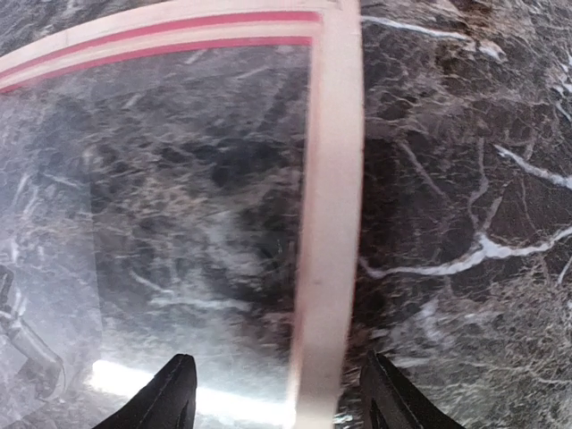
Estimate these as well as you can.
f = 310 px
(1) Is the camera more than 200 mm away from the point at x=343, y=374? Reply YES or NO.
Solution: NO
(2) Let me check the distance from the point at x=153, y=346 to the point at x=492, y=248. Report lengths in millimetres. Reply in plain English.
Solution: A straight line from the point at x=153, y=346 to the point at x=492, y=248 would be 163 mm long.
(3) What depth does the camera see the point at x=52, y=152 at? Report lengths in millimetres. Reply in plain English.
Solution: The point at x=52, y=152 sits 146 mm from the camera.
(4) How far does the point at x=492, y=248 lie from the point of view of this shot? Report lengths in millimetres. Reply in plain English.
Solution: The camera is separated from the point at x=492, y=248 by 114 mm.
